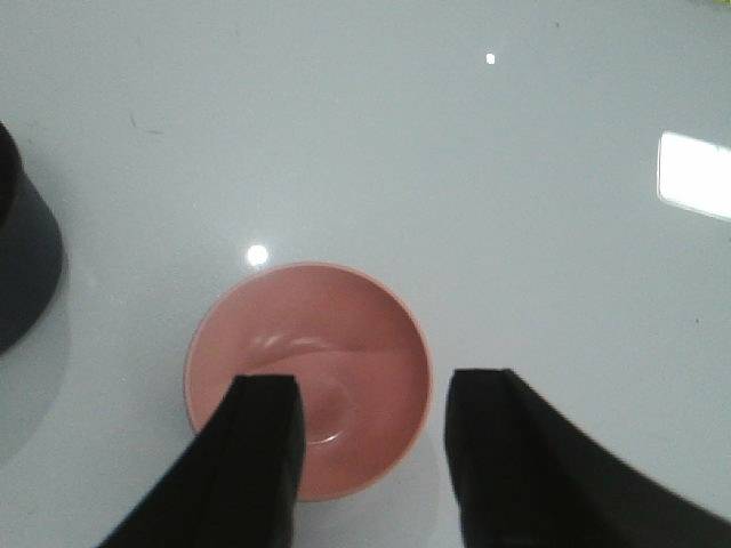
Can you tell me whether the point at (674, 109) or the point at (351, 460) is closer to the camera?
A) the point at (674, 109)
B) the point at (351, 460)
B)
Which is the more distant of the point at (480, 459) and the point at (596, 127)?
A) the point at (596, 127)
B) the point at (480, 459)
A)
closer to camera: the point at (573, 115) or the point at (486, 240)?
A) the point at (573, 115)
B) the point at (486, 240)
B)
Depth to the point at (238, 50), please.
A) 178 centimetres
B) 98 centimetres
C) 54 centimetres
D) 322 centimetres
C)
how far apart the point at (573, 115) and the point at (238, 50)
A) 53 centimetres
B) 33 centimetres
B)
